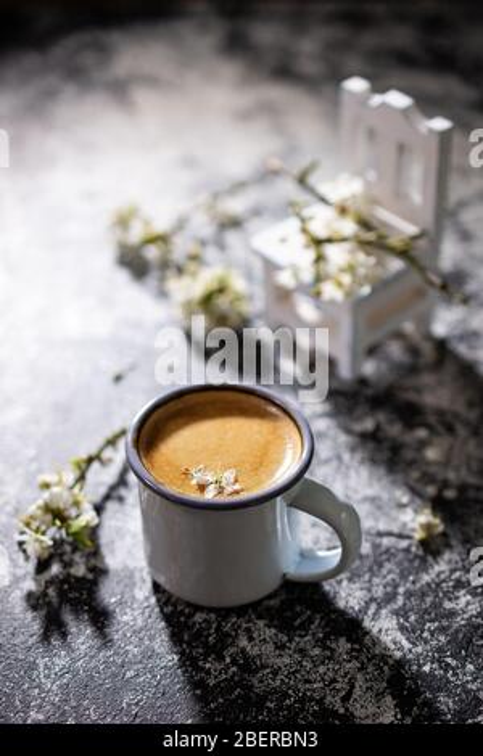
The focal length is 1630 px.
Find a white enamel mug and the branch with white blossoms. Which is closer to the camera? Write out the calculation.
White enamel mug: pixel (239, 526), depth ≈ 62.7 cm
Branch with white blossoms: pixel (351, 238), depth ≈ 74.2 cm
Comparison: 62.7 < 74.2
Answer: white enamel mug
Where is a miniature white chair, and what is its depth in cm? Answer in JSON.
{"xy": [398, 206], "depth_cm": 77.7}
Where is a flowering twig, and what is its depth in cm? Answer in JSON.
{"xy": [364, 232], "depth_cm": 76.0}
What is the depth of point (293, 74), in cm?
101.3
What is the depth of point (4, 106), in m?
0.973
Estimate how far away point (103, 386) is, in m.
0.763
